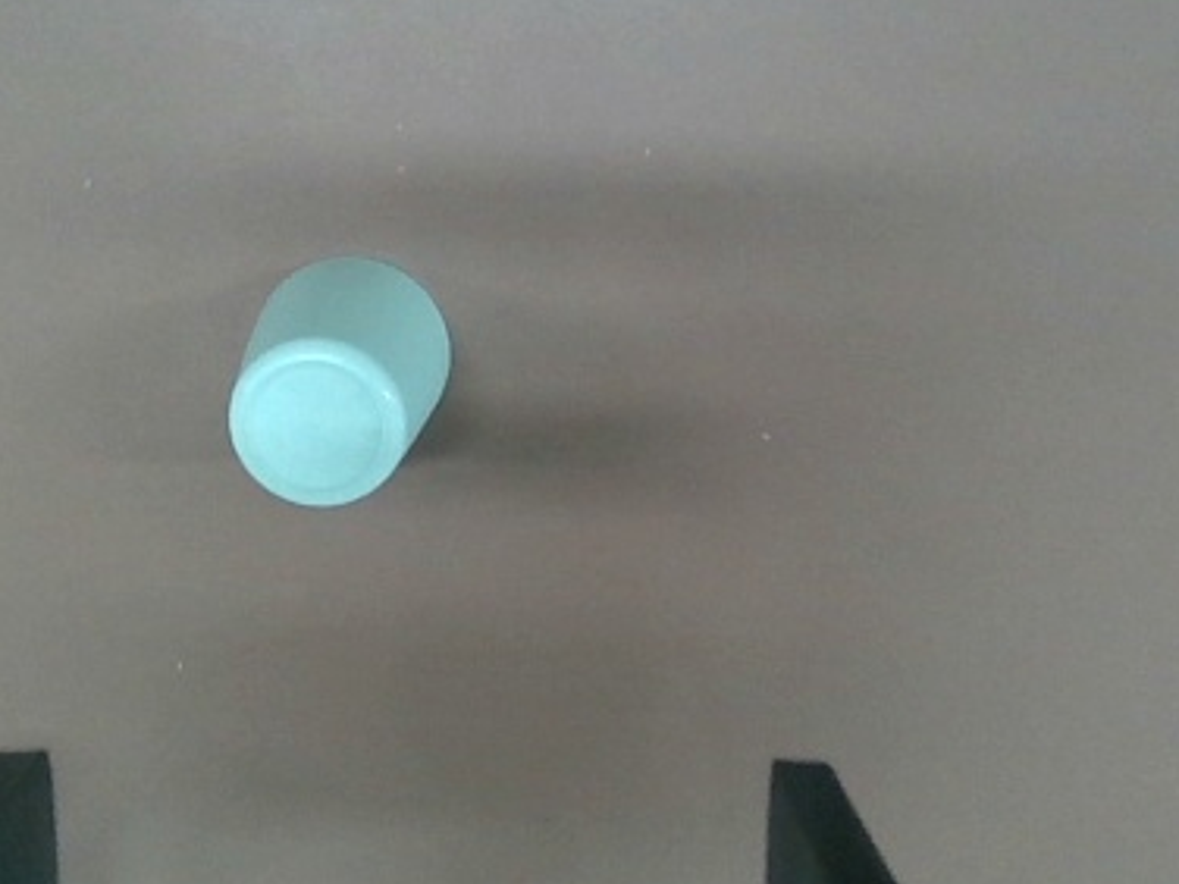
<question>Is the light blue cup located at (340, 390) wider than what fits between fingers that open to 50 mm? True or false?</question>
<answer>True</answer>
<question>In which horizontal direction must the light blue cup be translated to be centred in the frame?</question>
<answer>right</answer>
